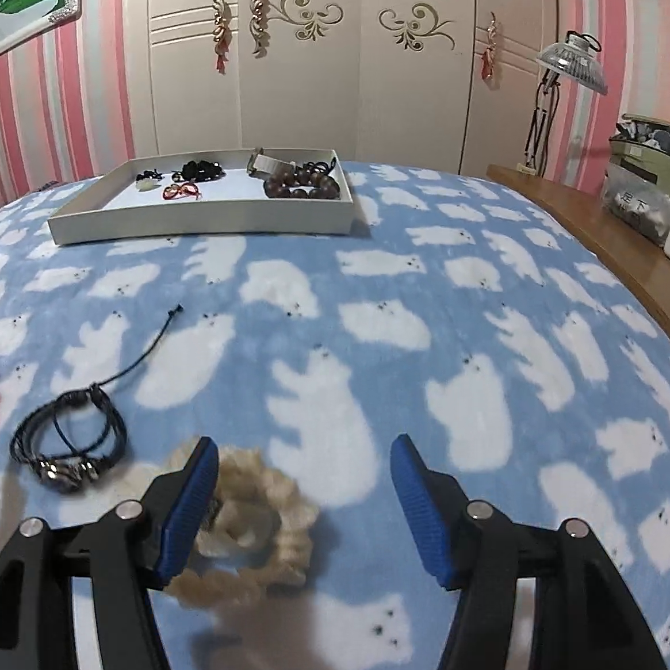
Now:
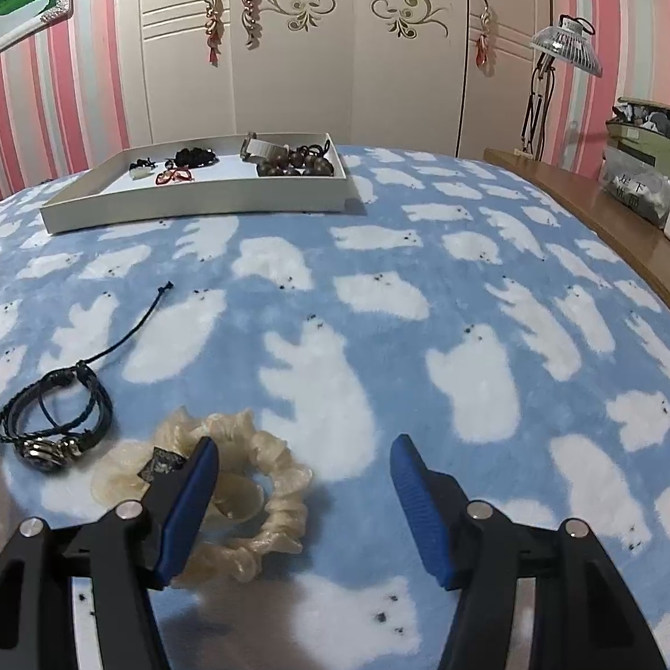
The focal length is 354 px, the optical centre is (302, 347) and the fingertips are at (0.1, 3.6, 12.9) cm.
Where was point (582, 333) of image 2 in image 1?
[577, 361]
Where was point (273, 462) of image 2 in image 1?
[282, 499]
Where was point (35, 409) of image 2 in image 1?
[50, 429]
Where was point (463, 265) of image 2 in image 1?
[464, 293]
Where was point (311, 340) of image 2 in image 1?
[317, 369]
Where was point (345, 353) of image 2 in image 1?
[349, 383]
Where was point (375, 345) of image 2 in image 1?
[378, 376]
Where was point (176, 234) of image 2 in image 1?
[184, 253]
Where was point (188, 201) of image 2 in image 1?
[196, 219]
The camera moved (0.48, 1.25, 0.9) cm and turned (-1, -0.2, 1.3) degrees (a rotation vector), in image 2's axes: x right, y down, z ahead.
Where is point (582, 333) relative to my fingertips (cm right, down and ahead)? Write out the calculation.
Same point in image 1: (577, 361)
Lens distortion: too large to triangulate
Depth ~ 19.3 cm
Right of the camera ~ 19.9 cm
Down from the camera ~ -1.0 cm
Offset = (right, down, depth) - fingertips = (19.9, -1.0, 19.3) - (0.1, 3.6, 12.9) = (19.8, -4.6, 6.4) cm
Between the fingers? no
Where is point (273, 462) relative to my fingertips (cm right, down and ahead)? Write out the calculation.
Same point in image 1: (282, 499)
Lens distortion: too large to triangulate
Depth ~ 11.6 cm
Right of the camera = (x - centre x) * depth / focal length = (273 - 302) * 11.6 / 354 = -1.0 cm
Down from the camera = (y - centre y) * depth / focal length = (462 - 347) * 11.6 / 354 = 3.8 cm
Offset = (right, down, depth) - fingertips = (-1.0, 3.8, 11.6) - (0.1, 3.6, 12.9) = (-1.1, 0.2, -1.3) cm
Between the fingers? yes
